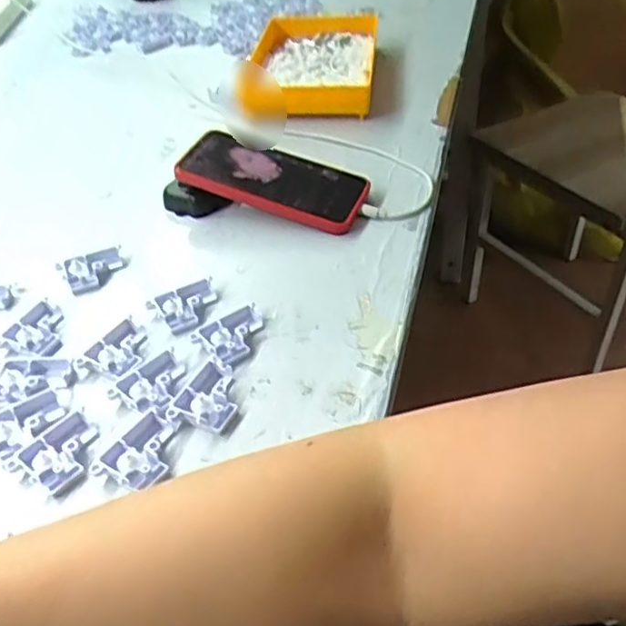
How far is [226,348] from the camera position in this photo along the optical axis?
1.430 feet

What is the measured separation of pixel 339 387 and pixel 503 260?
1.118 metres

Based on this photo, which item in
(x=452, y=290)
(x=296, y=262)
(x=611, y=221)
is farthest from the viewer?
(x=452, y=290)

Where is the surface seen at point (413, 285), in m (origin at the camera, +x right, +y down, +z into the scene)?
(0.076, -0.020, 0.488)

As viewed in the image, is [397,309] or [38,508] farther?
[397,309]

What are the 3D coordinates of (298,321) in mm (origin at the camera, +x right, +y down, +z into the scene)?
(-10, 6, 464)

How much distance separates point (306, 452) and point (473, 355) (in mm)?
1382

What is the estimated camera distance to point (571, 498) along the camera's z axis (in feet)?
0.650

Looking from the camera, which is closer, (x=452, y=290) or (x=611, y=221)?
(x=611, y=221)

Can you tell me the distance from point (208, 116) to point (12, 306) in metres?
0.345

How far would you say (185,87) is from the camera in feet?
2.521

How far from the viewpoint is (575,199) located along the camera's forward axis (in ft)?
3.651

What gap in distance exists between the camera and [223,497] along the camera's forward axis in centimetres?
23.6

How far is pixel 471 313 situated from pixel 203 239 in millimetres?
1105

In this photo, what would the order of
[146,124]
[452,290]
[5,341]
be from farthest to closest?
[452,290] > [146,124] > [5,341]

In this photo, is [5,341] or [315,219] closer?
[5,341]

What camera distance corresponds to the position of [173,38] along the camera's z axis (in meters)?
0.933

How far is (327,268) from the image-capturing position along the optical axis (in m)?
0.503

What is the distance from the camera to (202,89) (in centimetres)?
77.2

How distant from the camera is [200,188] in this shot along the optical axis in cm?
56.2

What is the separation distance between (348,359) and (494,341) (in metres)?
1.213

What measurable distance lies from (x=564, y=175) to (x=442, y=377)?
637mm

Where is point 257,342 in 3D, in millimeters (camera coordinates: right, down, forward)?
(-38, 20, 449)
